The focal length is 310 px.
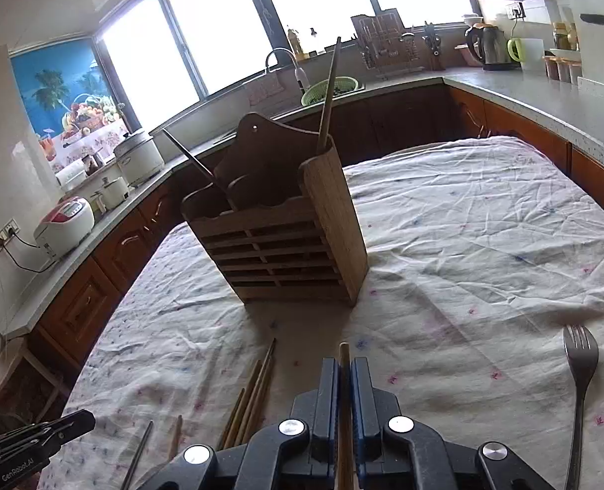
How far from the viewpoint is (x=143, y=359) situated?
0.339m

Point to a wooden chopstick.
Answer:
(345,468)

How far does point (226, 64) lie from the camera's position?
189.4 cm

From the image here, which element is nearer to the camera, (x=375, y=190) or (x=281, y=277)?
(x=281, y=277)

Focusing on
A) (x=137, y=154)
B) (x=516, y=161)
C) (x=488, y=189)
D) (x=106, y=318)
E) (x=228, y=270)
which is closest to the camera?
(x=228, y=270)

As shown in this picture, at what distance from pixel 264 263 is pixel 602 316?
30.6 cm

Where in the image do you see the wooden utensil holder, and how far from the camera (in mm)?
(280, 245), 267 mm

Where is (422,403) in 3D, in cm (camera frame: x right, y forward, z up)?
(7.9, 17.5, -10.5)

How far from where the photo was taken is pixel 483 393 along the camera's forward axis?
15.9 cm

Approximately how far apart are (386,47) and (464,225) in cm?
150.9

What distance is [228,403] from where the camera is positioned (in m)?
0.238

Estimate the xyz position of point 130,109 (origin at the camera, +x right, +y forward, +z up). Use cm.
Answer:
(-143.9, 208.4, 116.4)

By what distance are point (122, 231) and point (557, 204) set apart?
143.6 cm

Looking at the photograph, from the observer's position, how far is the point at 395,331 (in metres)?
0.235

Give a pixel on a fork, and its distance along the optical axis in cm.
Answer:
[579, 369], 12.5 cm

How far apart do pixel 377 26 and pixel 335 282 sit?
1.661 meters

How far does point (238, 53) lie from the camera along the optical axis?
1837mm

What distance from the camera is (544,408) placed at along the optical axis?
0.127 meters

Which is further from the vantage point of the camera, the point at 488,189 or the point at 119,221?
the point at 119,221

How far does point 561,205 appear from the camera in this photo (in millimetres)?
266

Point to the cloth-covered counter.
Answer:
(484,245)
